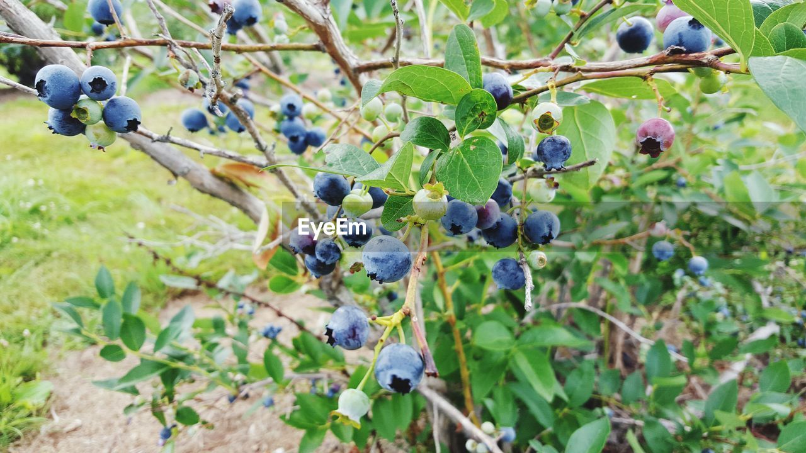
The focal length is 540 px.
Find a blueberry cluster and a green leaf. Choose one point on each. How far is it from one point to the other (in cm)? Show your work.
Blueberry cluster: at (86, 104), depth ~ 17.5 cm
Green leaf: at (629, 88), depth ~ 19.4 cm
Offset across the image ~ 18.6 cm
Depth offset = 19.4 - 17.5 = 1.9 cm
Total distance = sqrt(offset across the image**2 + depth offset**2) = sqrt(18.6**2 + 1.9**2) = 18.7 cm
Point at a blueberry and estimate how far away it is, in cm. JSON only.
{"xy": [399, 369], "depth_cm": 14.9}
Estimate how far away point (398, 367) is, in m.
0.15
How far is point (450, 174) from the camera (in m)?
0.15
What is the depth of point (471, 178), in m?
0.15
